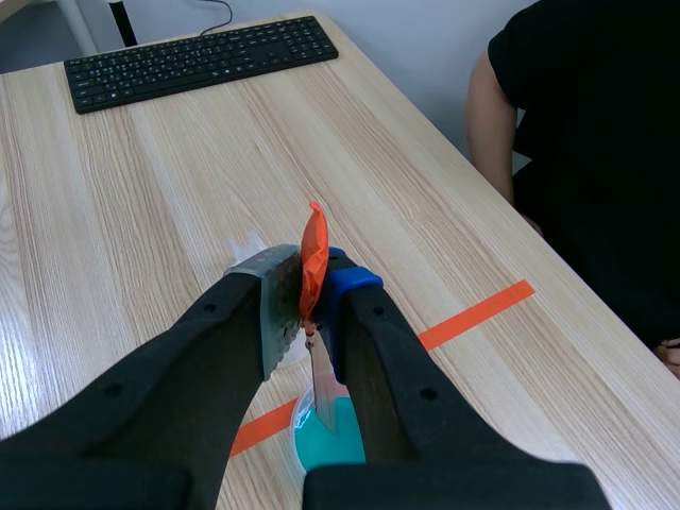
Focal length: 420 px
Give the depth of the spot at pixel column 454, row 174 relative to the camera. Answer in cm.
57
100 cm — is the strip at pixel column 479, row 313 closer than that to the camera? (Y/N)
Y
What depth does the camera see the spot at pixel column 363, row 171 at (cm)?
57
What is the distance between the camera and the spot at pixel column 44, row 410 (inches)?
15
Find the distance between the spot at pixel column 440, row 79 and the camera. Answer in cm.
88
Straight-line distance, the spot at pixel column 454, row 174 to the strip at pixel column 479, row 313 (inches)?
8
